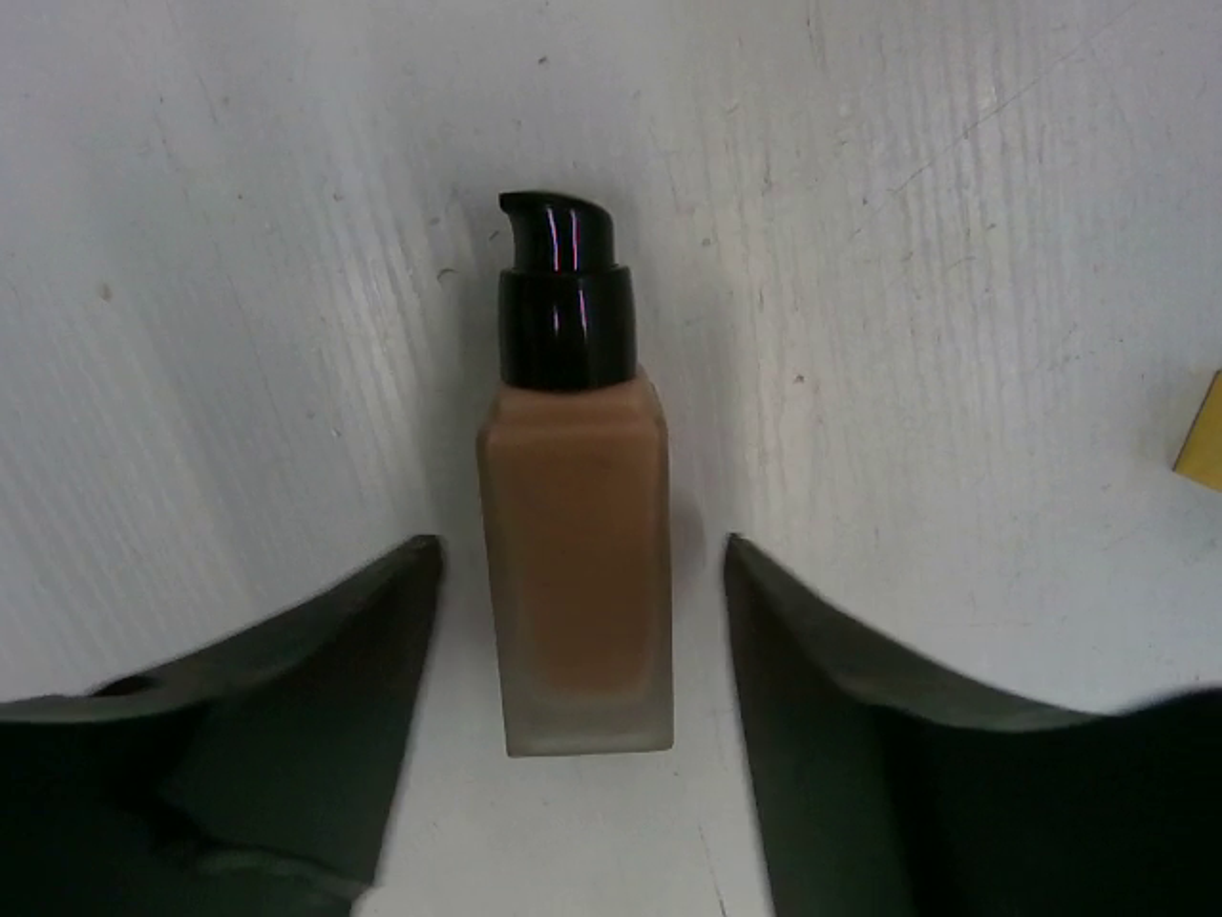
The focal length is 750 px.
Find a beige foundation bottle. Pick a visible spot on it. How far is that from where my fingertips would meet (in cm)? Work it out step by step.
Where the fingertips would meet: pixel (579, 553), depth: about 14.9 cm
Beige foundation bottle: pixel (573, 556), depth: about 12.6 cm
Ahead = object depth - fingertip depth = 12.6 - 14.9 = -2.3 cm
Right of the fingertips: about 0.0 cm
Down from the fingertips: about -0.2 cm
Straight-line distance = sqrt(ahead^2 + right^2 + down^2) = sqrt((-2.3)^2 + 0.0^2 + (-0.2)^2) = 2.3 cm
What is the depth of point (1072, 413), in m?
0.152
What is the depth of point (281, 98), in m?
0.132
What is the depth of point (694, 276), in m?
0.142
